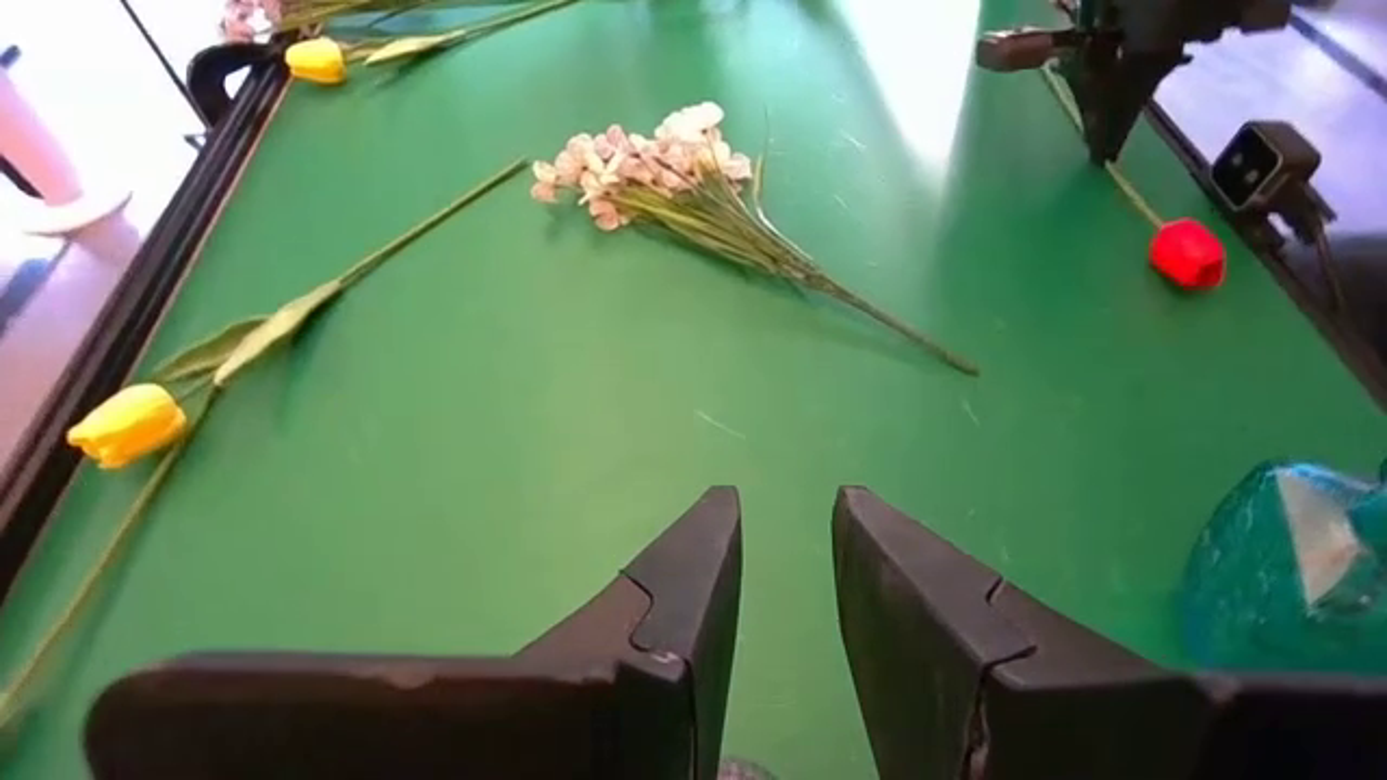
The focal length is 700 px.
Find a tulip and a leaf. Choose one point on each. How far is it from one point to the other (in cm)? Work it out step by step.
Tulip: at (133, 425), depth ≈ 35.7 cm
Leaf: at (287, 321), depth ≈ 42.3 cm
Gap across the image ≈ 7.3 cm
Depth gap = 42.3 - 35.7 = 6.6 cm
Distance = √(gap across the image² + depth gap²) = √(7.3² + 6.6²) = 9.8 cm
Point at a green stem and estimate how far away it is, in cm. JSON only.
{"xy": [170, 462], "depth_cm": 37.1}
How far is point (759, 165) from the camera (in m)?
0.524
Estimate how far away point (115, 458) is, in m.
0.358
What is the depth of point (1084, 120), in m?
0.502
